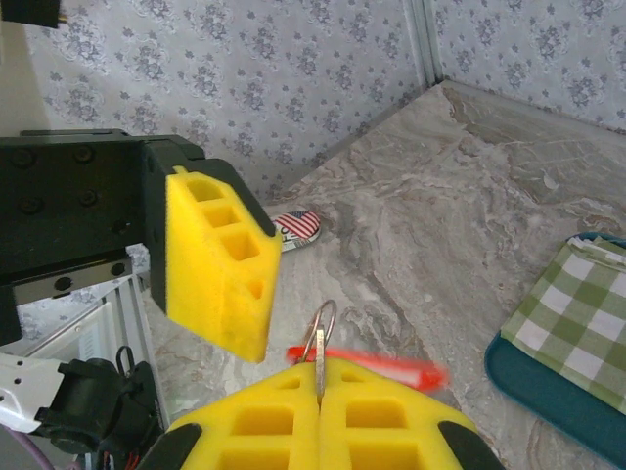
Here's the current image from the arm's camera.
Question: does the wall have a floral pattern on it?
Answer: yes, the wall is covered in a floral pattern.

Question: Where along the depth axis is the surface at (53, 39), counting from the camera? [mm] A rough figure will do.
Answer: 500mm.

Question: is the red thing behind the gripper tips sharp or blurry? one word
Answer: blurry

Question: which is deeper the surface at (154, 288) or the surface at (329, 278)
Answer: The surface at (329, 278).

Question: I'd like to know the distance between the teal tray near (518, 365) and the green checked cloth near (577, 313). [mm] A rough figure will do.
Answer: 83mm.

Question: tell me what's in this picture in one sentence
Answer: yellow gripper fingers hold a metal ring over a marbled grey surface, with a red object, a flag-patterned item and a green checked cloth on a teal tray nearby.

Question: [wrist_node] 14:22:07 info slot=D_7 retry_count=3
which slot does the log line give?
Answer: slot D_7

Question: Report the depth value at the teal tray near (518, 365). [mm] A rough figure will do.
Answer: 382mm.

